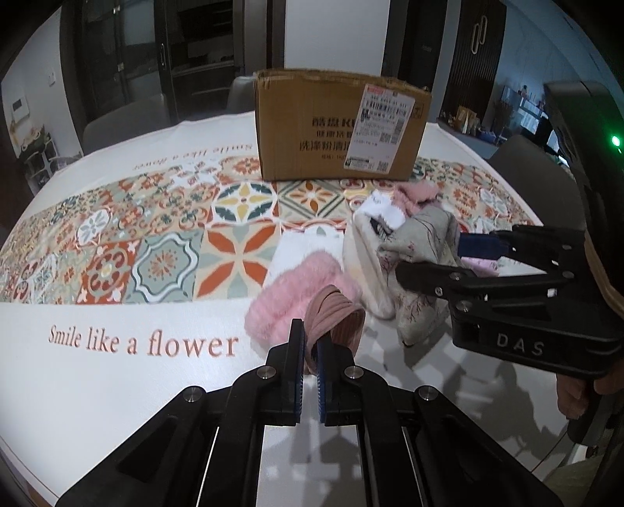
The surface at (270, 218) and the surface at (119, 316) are 205 mm apart.
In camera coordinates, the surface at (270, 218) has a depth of 277 mm.
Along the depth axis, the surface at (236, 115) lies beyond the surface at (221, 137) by 103 mm.
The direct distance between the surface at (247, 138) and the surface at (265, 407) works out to 492 mm.
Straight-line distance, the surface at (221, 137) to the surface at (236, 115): 169 mm.
